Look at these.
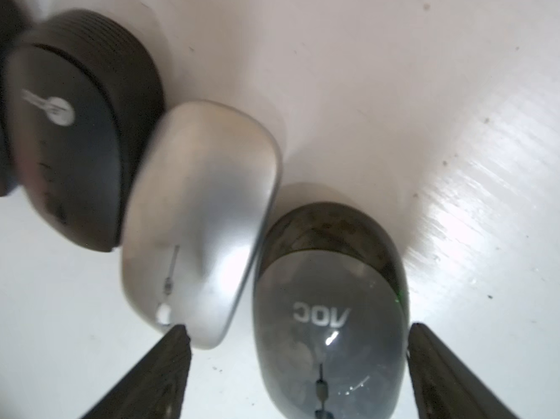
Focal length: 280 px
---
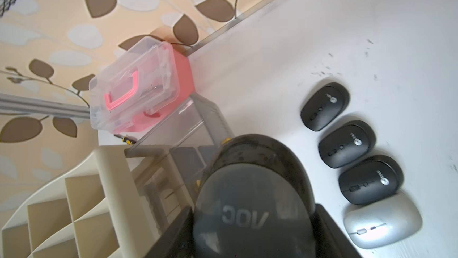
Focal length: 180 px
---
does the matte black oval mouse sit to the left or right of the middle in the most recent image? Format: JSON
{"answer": "right"}
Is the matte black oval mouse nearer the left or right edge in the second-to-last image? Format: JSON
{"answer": "left"}
